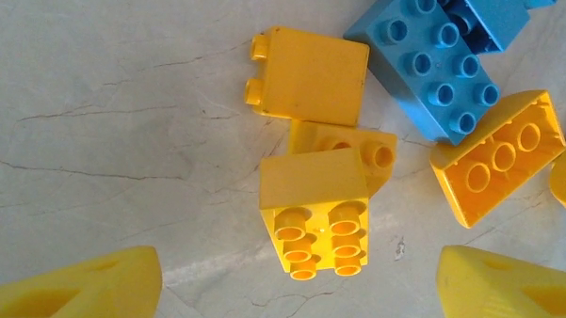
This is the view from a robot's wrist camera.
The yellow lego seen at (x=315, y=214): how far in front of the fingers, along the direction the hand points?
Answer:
0.7 in from the fingertips.
